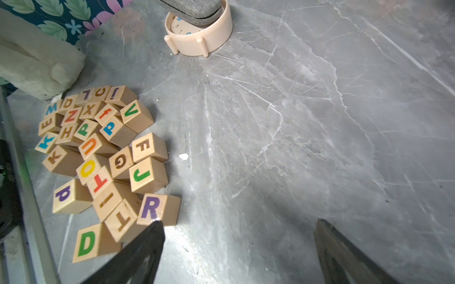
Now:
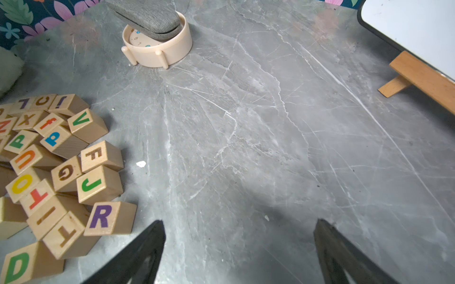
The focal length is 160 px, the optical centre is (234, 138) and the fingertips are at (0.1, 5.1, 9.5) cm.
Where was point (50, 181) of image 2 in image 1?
[108, 168]
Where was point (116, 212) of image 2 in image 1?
[163, 205]
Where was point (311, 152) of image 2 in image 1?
[377, 157]
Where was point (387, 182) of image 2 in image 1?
out of view
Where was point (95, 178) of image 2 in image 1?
[145, 170]
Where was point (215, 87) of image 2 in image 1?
[257, 76]
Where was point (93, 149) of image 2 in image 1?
[142, 140]
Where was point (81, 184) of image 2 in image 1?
[133, 174]
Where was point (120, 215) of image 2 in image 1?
[167, 208]
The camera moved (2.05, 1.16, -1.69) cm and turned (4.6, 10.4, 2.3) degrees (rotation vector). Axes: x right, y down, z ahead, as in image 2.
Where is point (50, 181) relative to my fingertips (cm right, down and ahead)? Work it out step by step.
In image 1: (108, 168)
Lens distortion: small
Without the rotation = (108, 168) rotated by (-4.6, -10.4, -2.3) degrees = (50, 196)
Disparity in y = 196 − 181 = 15 px
Pixels from centre = 196 − 138 = 58 px
Depth = (focal length × move down − pixels from centre × move ahead) / disparity = (160 × 1.16 − 58 × (-1.69)) / 15 = (185.6 − (-98.02)) / 15 = 283.62 / 15 = 18.9 cm
Right of the camera ≈ -21.9 cm
Down from the camera ≈ 4.8 cm
From the fingertips = (right, down, depth) − fingertips = (-21.9, 4.8, 18.9) − (0.1, 5.1, 9.5) = (-22.0, -0.3, 9.4) cm
If I closed now, would that point be between the fingertips? no
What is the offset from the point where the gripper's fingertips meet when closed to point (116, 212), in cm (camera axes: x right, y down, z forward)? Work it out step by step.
In image 1: (163, 205)
Lens distortion: small
Without the rotation = (163, 205) rotated by (-4.6, -10.4, -2.3) degrees = (124, 233)
Disparity in y = 233 − 212 = 21 px
Pixels from centre = 233 − 138 = 95 px
Depth = (focal length × move down − pixels from centre × move ahead) / disparity = (160 × 1.16 − 95 × (-1.69)) / 21 = (185.6 − (-160.55)) / 21 = 346.15 / 21 = 16.5 cm
Right of the camera ≈ -12.3 cm
Down from the camera ≈ 7.2 cm
From the fingertips = (right, down, depth) − fingertips = (-12.3, 7.2, 16.5) − (0.1, 5.1, 9.5) = (-12.4, 2.1, 7.0) cm
If I closed now, would that point be between the fingertips? no
